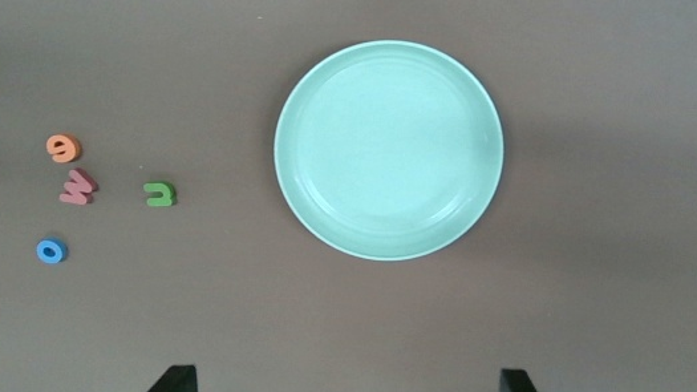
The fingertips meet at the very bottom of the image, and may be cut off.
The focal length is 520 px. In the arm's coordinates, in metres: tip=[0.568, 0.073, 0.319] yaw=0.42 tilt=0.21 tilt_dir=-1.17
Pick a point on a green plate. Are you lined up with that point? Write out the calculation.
Green plate: pixel (387, 149)
Spot straight below the gripper: (372, 147)
Offset right in the image ≈ 0.014 m
Offset up in the image ≈ -0.002 m
Image right, in the arm's axes = (cos(yaw), sin(yaw)) = (cos(0.42), sin(0.42)) = (0.913, 0.408)
Image up, in the arm's axes = (-sin(yaw), cos(yaw)) = (-0.408, 0.913)
Move = offset right · image right + offset up · image up = 0.014 · (0.913, 0.408) + (-0.002) · (-0.408, 0.913) = (0.014, 0.004) m
Goal = tip + move = (0.568, 0.073) + (0.014, 0.004) = (0.582, 0.077) m
Distance to move = √(0.014² + 0.004²) = 0.015 m
Lined up (within 0.02 m)? 0.015 < 0.02, so yes
